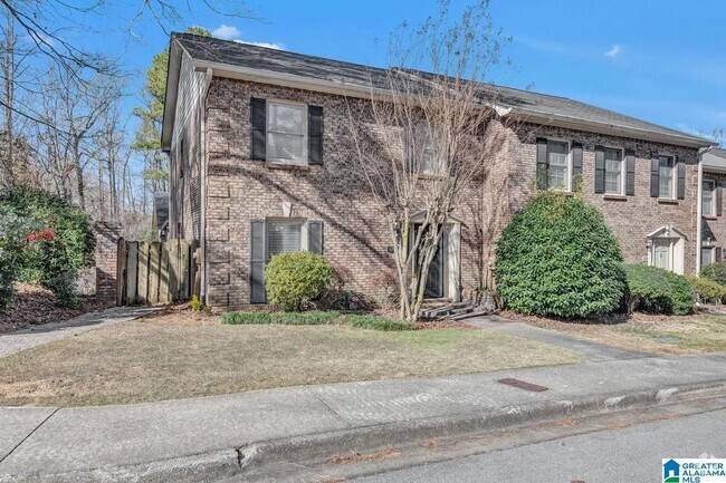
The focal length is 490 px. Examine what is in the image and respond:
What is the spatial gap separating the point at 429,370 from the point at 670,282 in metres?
10.4

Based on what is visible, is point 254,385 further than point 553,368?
No

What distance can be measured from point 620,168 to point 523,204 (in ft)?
14.6

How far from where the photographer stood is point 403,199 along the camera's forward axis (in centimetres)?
1071

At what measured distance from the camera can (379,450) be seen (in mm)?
4129

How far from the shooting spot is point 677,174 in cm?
1647

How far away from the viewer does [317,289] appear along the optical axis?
1084 cm

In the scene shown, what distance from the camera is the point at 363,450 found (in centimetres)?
411

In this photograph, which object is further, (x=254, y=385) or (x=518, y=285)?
(x=518, y=285)

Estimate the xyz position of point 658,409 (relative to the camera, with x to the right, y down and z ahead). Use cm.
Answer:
(326, 186, 546)

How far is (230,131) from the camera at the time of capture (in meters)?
11.2

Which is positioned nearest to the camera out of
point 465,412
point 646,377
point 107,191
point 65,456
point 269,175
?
point 65,456

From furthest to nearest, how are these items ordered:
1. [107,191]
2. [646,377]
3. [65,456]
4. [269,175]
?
1. [107,191]
2. [269,175]
3. [646,377]
4. [65,456]

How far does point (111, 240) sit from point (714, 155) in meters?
25.5

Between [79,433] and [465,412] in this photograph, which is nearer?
[79,433]

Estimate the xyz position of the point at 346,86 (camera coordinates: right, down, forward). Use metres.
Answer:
(-0.39, -3.71, 11.83)

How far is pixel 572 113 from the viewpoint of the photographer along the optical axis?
15367 mm

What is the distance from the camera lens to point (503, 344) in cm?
849

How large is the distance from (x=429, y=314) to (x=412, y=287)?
3.91 feet

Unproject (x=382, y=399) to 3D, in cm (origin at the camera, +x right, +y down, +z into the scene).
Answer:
(20, 162, 506)

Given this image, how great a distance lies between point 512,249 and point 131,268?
9686 mm

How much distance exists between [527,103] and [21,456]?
14.8 m

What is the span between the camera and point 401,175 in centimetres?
1185
